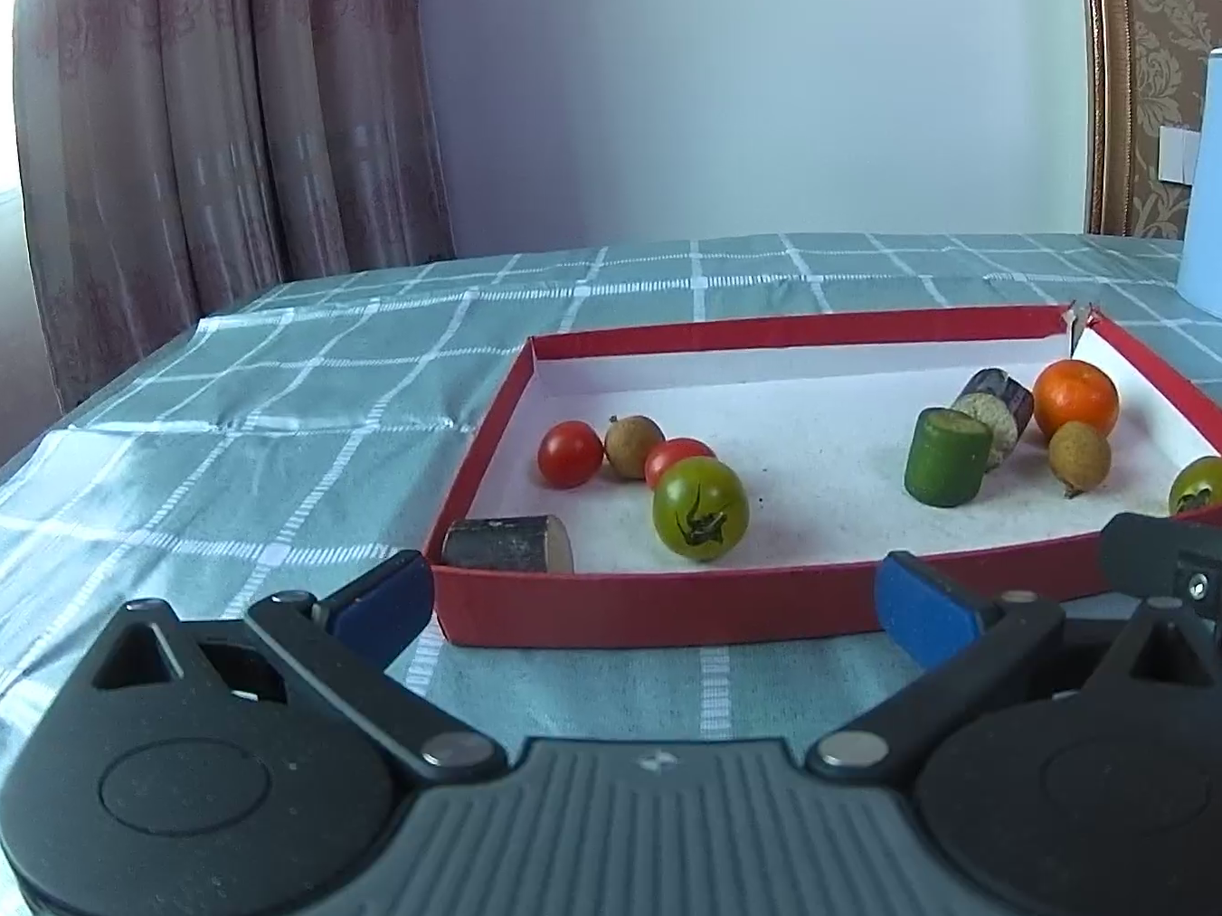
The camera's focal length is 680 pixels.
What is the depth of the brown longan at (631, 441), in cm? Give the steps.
Physical span ~ 2.6 cm
Edges: (614, 473), (645, 417)
Span in the image = sqrt((645 - 614)**2 + (473 - 417)**2) = 64 px
Distance from the camera = focal length * physical span / span in the image = 680 * 2.6 / 64 = 27.6 cm
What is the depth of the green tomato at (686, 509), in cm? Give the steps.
Physical span ~ 3.2 cm
Edges: (652, 511), (748, 506)
Span in the image = sqrt((748 - 652)**2 + (511 - 506)**2) = 96 px
Distance from the camera = focal length * physical span / span in the image = 680 * 3.2 / 96 = 22.7 cm
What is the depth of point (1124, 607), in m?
0.181
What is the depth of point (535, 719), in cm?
17.5
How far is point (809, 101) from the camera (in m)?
1.074
